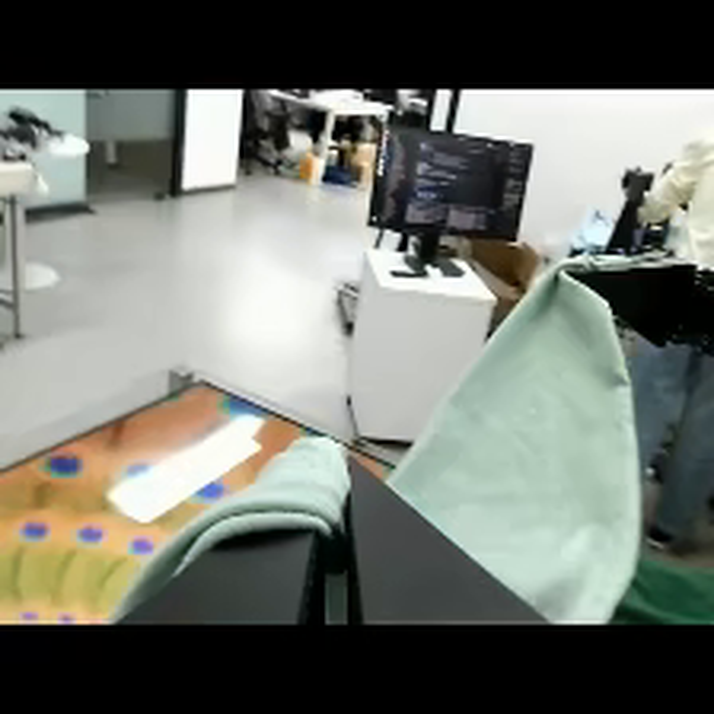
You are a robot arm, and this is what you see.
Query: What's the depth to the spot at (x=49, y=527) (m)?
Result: 1.073 metres
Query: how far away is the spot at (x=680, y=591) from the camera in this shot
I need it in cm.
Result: 101.9 centimetres
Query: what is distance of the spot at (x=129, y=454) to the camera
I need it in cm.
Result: 127.1 centimetres
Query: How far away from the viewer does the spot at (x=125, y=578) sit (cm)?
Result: 100.2 centimetres
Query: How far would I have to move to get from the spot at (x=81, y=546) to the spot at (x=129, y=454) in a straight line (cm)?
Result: 25.0 centimetres
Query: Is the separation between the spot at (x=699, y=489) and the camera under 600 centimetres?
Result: yes
